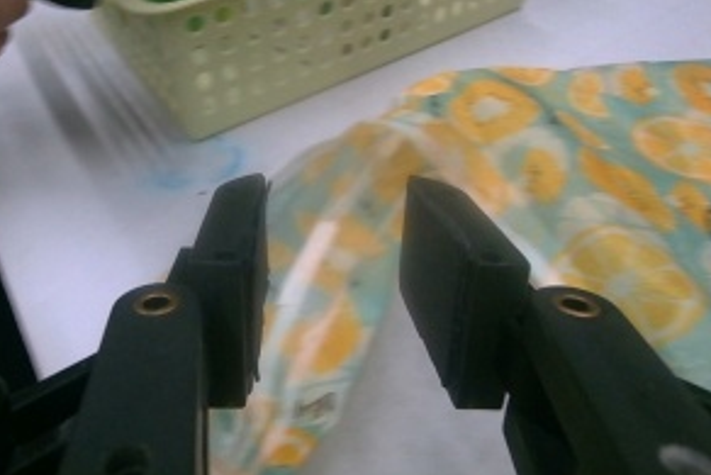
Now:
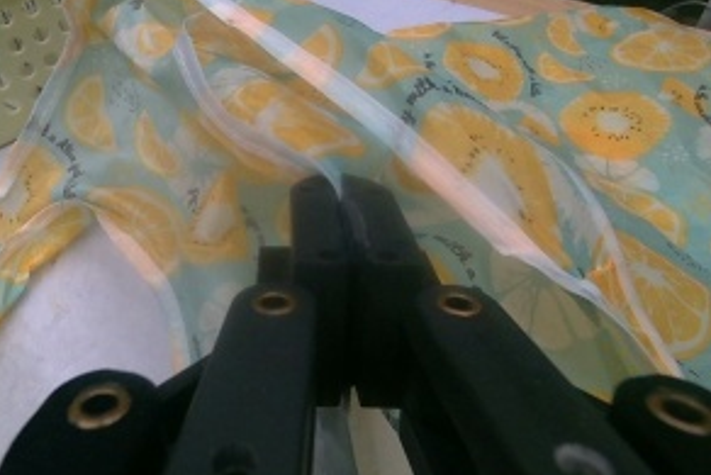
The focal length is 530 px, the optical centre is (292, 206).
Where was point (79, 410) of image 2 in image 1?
on the gripper
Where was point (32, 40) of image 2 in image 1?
out of view
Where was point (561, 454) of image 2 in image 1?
on the gripper
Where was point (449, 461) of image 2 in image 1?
on the gripper
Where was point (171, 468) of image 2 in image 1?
on the gripper
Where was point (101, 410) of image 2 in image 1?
on the gripper
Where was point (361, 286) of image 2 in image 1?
on the gripper
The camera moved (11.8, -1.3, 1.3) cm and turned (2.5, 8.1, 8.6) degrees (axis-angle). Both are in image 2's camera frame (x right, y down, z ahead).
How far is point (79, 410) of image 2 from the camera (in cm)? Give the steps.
In image 1: it moves with the camera, so can't triangulate
Depth ~ 5.8 cm
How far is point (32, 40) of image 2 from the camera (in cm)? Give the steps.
In image 1: out of view, so can't triangulate
Depth ~ 27.8 cm
